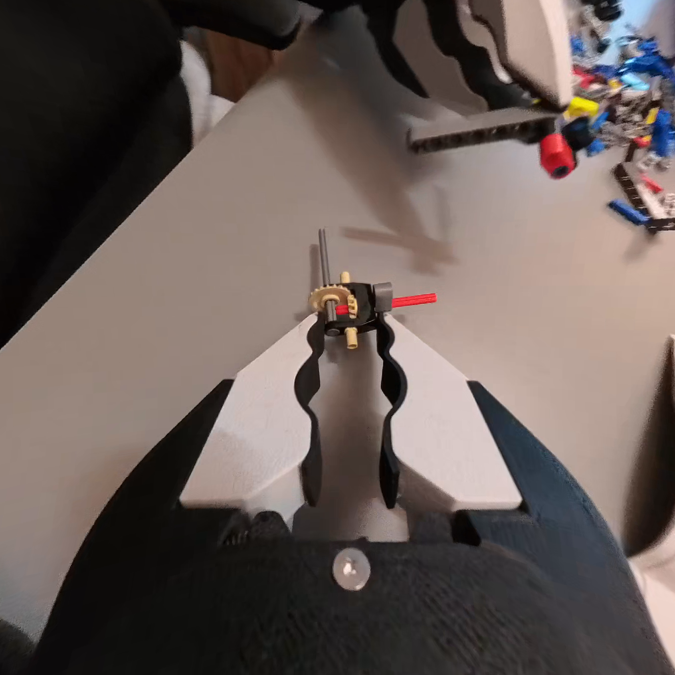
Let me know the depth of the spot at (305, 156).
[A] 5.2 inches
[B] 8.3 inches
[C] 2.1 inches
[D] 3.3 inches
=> B
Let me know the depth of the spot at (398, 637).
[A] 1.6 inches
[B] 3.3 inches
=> A
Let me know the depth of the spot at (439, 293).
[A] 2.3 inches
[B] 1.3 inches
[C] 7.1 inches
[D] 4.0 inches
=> C
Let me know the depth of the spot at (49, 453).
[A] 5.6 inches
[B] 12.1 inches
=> A
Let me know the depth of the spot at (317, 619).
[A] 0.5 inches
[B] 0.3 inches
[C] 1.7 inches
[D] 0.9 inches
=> C
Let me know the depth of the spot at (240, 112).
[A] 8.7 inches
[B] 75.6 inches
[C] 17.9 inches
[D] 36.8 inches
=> A
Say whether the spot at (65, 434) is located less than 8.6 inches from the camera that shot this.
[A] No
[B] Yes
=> B
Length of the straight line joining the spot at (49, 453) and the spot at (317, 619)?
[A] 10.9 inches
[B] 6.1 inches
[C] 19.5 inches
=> B
